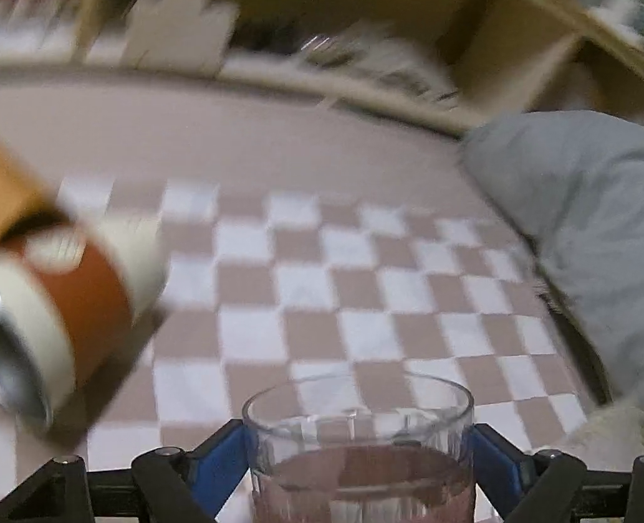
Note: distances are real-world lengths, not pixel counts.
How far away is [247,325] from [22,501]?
0.213 meters

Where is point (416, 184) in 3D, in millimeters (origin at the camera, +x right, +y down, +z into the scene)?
(119, -100, 584)

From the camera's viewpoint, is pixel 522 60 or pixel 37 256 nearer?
pixel 37 256

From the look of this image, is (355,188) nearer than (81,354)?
No

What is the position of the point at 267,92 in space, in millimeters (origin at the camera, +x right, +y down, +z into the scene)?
(-78, -239, 625)

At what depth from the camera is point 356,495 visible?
0.325 feet

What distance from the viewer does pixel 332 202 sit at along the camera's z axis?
1.272 feet

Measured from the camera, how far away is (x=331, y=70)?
0.684 meters

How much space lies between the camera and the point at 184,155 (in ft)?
1.469

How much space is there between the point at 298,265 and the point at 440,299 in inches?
4.47

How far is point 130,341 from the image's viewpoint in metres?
0.248

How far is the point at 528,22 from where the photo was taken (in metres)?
0.714

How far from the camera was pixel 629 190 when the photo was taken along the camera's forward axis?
1.613 feet

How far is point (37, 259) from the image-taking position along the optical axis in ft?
0.580

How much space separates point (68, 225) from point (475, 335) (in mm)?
287

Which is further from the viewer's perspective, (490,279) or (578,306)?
(578,306)

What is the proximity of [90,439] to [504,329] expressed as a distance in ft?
1.015

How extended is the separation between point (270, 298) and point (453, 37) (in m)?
0.807

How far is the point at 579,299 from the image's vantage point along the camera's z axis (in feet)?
1.596

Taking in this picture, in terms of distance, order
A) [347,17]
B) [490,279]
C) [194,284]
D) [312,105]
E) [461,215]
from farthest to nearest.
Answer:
[347,17] > [312,105] > [461,215] > [490,279] > [194,284]

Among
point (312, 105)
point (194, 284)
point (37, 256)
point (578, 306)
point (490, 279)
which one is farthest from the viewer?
point (312, 105)

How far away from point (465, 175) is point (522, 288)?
0.310 meters

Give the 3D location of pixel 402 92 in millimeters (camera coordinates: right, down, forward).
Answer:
(125, -279, 719)
